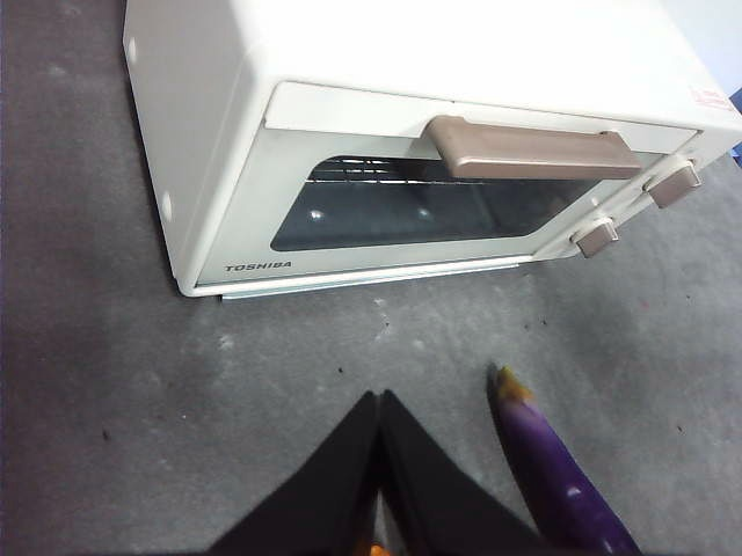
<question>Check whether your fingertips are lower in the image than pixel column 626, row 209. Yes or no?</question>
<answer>Yes.</answer>
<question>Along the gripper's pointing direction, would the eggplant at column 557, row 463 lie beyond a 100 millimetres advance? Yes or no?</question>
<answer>Yes</answer>
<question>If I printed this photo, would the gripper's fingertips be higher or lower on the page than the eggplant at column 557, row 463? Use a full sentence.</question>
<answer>The gripper's fingertips are higher in the photo.</answer>
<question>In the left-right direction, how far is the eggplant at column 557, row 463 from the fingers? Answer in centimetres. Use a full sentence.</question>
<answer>To be in line with the eggplant at column 557, row 463, the fingertips should slide 12.1 centimetres to the right.</answer>
